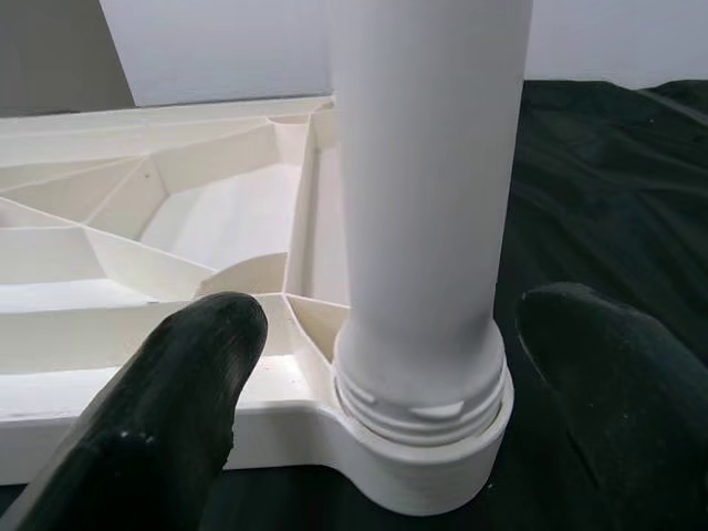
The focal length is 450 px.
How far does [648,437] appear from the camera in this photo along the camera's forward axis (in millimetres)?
62

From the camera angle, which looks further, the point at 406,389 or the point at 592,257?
the point at 592,257

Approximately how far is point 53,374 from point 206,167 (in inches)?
6.86

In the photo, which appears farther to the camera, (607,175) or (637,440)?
(607,175)

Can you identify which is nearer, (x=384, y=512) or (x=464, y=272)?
(x=464, y=272)

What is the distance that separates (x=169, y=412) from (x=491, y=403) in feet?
0.23

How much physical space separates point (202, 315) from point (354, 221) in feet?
0.11

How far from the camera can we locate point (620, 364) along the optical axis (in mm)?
69

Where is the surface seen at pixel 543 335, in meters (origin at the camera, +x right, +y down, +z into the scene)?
(0.037, 0.015, 0.086)

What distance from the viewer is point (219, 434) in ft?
0.23

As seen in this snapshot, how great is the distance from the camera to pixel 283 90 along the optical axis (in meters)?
0.47

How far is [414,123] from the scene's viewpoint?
0.07 metres

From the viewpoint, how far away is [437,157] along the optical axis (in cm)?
7.2

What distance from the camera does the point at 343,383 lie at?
0.11m

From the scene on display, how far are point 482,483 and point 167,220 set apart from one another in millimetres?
220

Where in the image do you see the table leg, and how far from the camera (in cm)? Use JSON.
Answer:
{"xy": [426, 210], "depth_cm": 7.6}

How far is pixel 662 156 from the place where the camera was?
30.0 centimetres

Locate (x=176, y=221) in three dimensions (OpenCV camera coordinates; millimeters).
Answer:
(-104, -22, 262)
